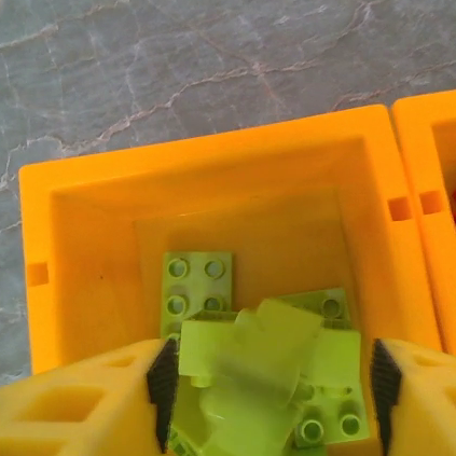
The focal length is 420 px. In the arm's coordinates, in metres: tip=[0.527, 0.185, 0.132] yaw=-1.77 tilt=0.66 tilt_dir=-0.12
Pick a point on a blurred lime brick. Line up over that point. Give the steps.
Blurred lime brick: at (263, 361)
Spot straight below the gripper: (283, 332)
Gap right in the image ≈ -0.007 m
Gap up in the image ≈ -0.011 m
Image right, in the arm's axes = (cos(yaw), sin(yaw)) = (cos(-1.77), sin(-1.77)) = (-0.198, -0.980)
Image up, in the arm's axes = (-sin(yaw), cos(yaw)) = (0.980, -0.198)
Move = gap right × image right + gap up × image up = -0.007 × (-0.198, -0.980) + (-0.011) × (0.980, -0.198) = (-0.009, 0.009) m
Goal = tip + move = (0.527, 0.185) + (-0.009, 0.009) = (0.518, 0.194) m
Distance to move = √((-0.009)² + 0.009²) = 0.013 m
Already lined up (within 0.02 m)? 0.013 < 0.02, so yes
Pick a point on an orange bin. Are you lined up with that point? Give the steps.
Orange bin: at (204, 177)
Spot straight below the gripper: (283, 332)
Gap right in the image ≈ -0.026 m
Gap up in the image ≈ 0.052 m
Image right, in the arm's axes = (cos(yaw), sin(yaw)) = (cos(-1.77), sin(-1.77)) = (-0.198, -0.980)
Image up, in the arm's axes = (-sin(yaw), cos(yaw)) = (0.980, -0.198)
Move = gap right × image right + gap up × image up = -0.026 × (-0.198, -0.980) + 0.052 × (0.980, -0.198) = (0.056, 0.015) m
Goal = tip + move = (0.527, 0.185) + (0.056, 0.015) = (0.583, 0.200) m
Distance to move = √(0.056² + 0.015²) = 0.058 m
Lined up (within 0.02 m)? 0.058 ≥ 0.02, so no
